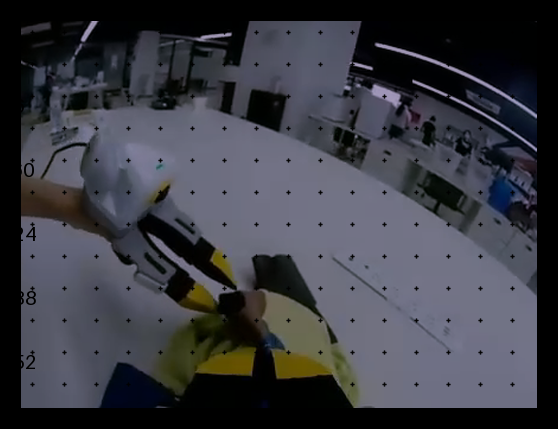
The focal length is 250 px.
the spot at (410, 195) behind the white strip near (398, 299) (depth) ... 2.32 metres.
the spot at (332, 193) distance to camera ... 0.71 metres.
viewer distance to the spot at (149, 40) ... 4.51 metres.
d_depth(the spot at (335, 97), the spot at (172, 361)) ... 2.15 metres.
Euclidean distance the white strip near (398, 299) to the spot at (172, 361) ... 0.36 metres.
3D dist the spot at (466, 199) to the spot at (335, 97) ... 1.92 metres.
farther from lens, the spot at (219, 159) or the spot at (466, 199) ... The spot at (466, 199).
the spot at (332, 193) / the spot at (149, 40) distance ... 6.63 metres.
